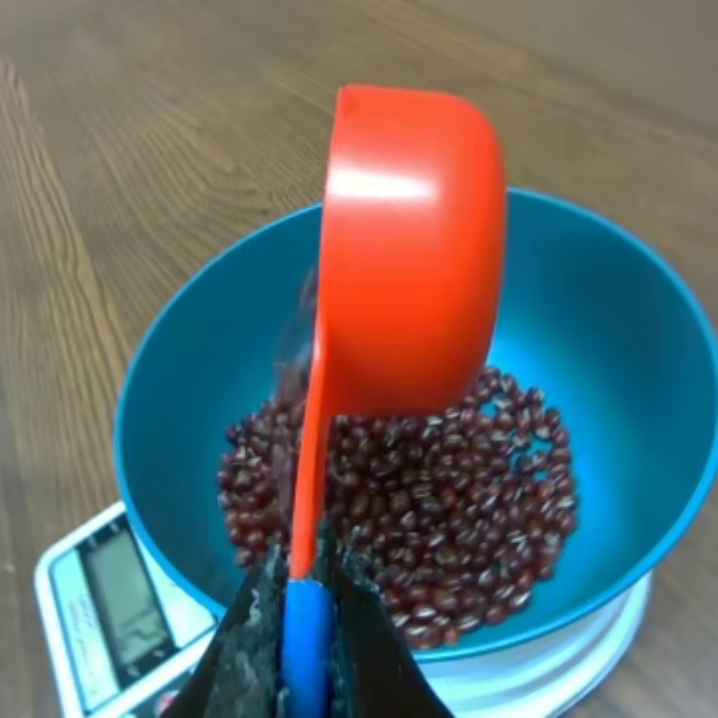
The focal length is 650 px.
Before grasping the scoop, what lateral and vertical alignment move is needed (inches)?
0.5 to the right / 2.0 up
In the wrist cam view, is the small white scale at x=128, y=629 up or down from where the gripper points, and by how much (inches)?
4.6 down
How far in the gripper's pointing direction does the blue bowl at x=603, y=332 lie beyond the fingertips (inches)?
5.1
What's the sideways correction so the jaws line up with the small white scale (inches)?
2.8 to the left
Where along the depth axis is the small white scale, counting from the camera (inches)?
9.2
